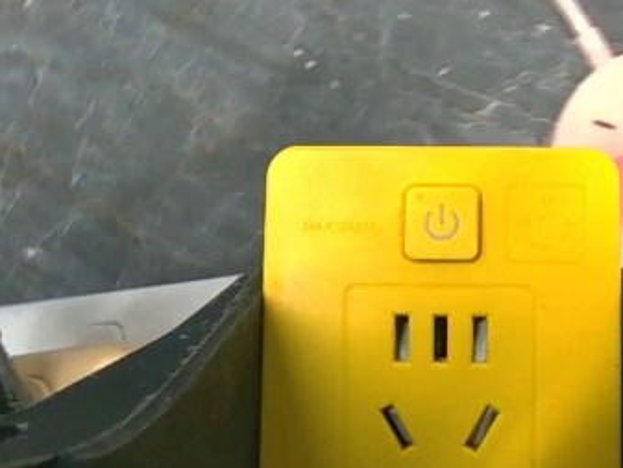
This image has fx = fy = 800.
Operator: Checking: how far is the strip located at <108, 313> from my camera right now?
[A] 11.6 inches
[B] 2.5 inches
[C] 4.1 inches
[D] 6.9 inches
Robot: A
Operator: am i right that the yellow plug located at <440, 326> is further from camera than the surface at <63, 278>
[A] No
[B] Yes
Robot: A
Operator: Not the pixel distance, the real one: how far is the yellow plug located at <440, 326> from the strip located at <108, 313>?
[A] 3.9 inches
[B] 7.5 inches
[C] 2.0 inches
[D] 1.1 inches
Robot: B
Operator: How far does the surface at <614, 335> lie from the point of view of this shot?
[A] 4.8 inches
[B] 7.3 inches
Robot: A
